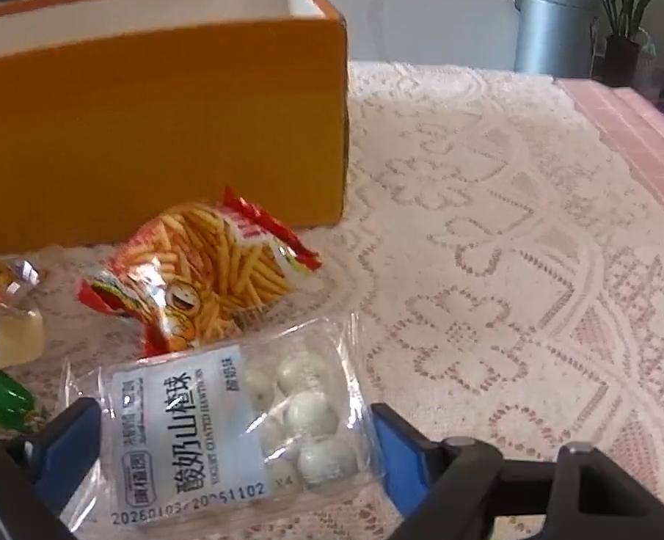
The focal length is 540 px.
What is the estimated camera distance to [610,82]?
1690 millimetres

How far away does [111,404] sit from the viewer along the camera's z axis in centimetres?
12.3

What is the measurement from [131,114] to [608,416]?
9.79 inches

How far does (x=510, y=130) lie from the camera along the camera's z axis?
0.417 meters

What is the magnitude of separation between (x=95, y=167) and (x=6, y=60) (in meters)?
0.071

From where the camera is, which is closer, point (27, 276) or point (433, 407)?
point (433, 407)

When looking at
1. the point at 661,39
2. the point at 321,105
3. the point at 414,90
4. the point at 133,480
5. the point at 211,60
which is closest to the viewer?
the point at 133,480

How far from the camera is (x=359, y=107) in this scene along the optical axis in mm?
437

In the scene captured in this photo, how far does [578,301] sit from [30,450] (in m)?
0.247

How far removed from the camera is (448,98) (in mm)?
464

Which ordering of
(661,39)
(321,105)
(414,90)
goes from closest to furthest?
1. (321,105)
2. (414,90)
3. (661,39)

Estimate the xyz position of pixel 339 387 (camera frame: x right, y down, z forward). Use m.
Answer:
(0.002, 0.029, 0.134)

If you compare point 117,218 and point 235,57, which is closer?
point 235,57

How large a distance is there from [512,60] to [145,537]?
5.844 ft

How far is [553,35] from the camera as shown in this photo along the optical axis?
136.7 cm

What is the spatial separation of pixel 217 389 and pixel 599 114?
48.3 centimetres

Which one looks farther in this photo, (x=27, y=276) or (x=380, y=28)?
(x=380, y=28)

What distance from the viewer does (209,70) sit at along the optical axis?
232 mm

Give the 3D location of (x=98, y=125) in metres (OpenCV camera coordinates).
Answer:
(-0.108, -0.069, 0.237)

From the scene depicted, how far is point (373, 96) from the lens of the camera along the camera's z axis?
0.459 meters

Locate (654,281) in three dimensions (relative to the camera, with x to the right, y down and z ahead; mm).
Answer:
(183, 5, 271)

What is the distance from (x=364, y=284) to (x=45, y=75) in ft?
0.586

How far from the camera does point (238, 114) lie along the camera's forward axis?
248 mm
